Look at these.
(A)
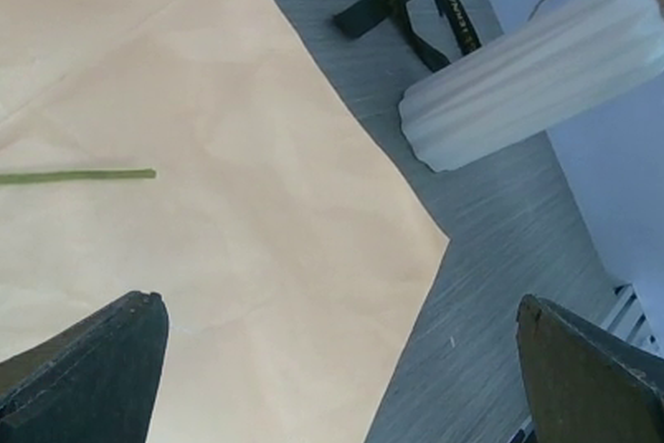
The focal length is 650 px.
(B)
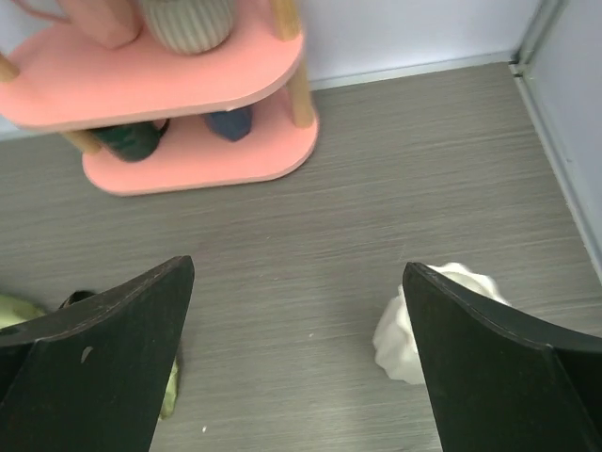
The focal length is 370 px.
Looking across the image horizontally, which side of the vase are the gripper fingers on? right
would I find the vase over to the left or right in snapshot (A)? right
